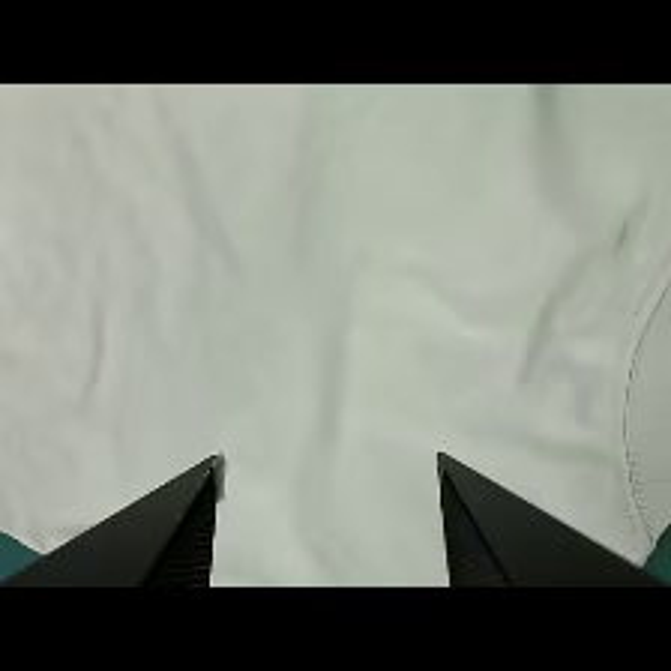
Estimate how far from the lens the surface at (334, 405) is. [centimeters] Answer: 33.4 cm.
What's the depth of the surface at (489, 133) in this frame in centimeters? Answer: 30.1 cm.
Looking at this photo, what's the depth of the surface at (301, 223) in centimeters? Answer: 33.5 cm.
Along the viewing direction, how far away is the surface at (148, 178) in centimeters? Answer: 36.3 cm.
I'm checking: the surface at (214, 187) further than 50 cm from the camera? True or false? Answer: False.
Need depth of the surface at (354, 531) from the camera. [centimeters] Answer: 33.5 cm.
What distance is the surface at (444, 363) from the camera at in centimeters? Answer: 31.4 cm.
